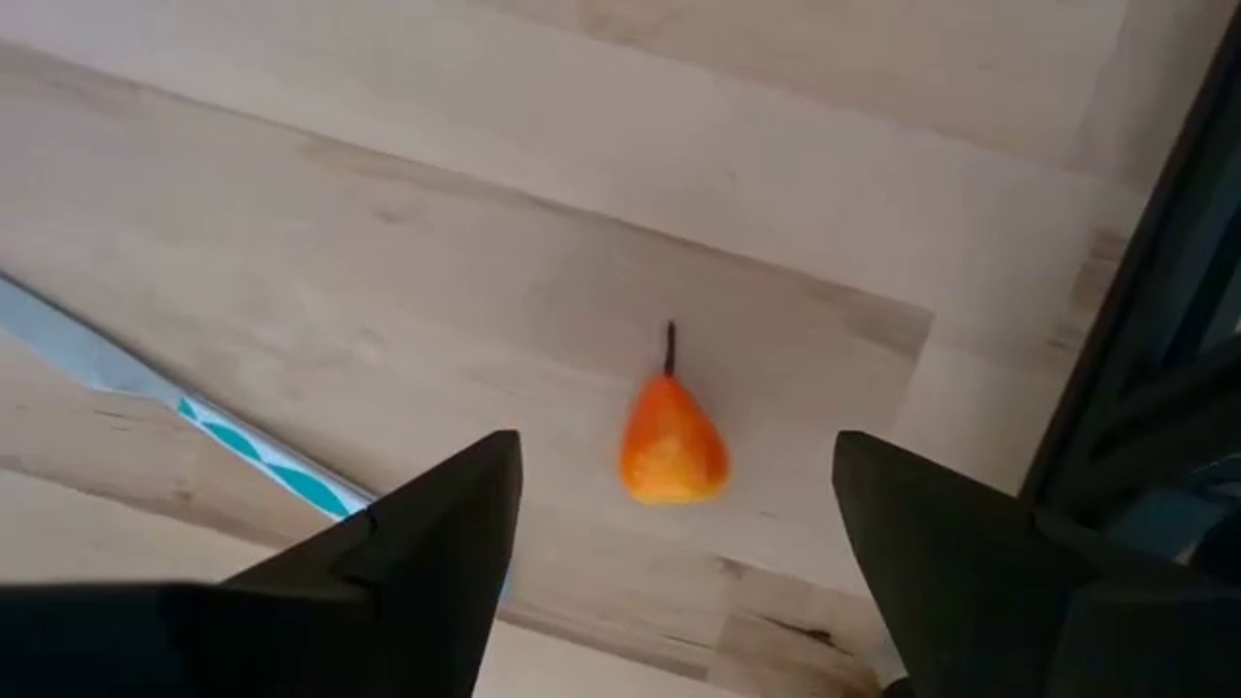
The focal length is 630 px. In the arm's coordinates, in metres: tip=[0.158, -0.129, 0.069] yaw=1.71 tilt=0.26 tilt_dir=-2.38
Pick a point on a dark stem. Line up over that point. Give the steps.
Dark stem: pixel (671, 349)
Where the gripper would land: (702, 383)
Gap right in the picture ≈ -0.009 m
Gap up in the picture ≈ 0.010 m
Picture right, in the arm's axes = (cos(yaw), sin(yaw)) = (cos(1.71), sin(1.71)) = (-0.139, 0.990)
Picture up, in the arm's axes = (-sin(yaw), cos(yaw)) = (-0.990, -0.139)
Move = gap right × picture right + gap up × picture up = -0.009 × (-0.139, 0.990) + 0.010 × (-0.990, -0.139) = (-0.009, -0.010) m
New position = tip + move = (0.158, -0.129) + (-0.009, -0.010) = (0.149, -0.139) m
Distance to move = √((-0.009)² + (-0.010)²) = 0.013 m
Lined up before moving (within 0.02 m)? 0.013 < 0.02, so yes
